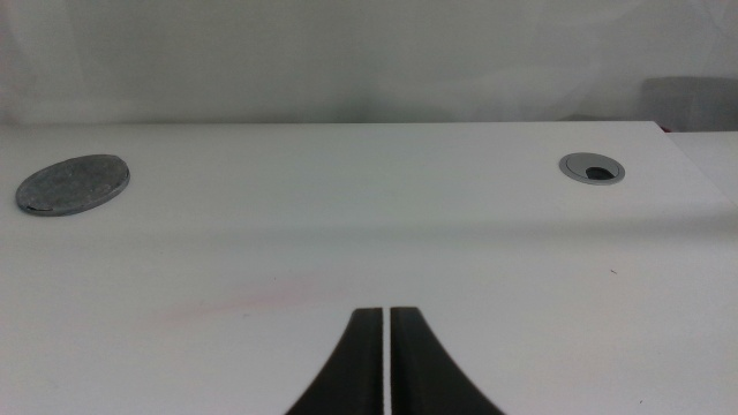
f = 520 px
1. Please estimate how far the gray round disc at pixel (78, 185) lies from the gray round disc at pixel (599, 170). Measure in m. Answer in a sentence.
The segment joining the gray round disc at pixel (78, 185) and the gray round disc at pixel (599, 170) has a length of 0.479 m.
